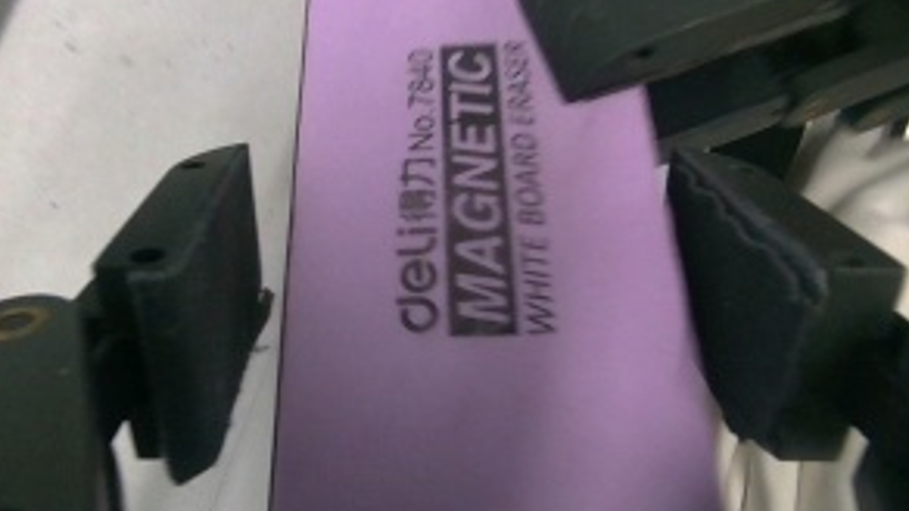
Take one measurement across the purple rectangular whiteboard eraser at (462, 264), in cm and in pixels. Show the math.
Actual size ≈ 5.5 cm
Edge pixels: (291, 264), (677, 264)
Size in the image = 677 - 291 = 386 px
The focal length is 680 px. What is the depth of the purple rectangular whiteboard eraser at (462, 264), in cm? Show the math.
Distance from the camera = focal length × actual size / size in the image = 680 × 5.5 / 386 = 9.7 cm
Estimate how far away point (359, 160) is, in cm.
10.1
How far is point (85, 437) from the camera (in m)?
0.060
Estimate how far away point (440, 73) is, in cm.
10.5
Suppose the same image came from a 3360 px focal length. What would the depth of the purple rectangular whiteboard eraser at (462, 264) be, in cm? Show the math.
Distance from the camera = focal length × actual size / size in the image = 3360 × 5.5 / 386 = 47.9 cm
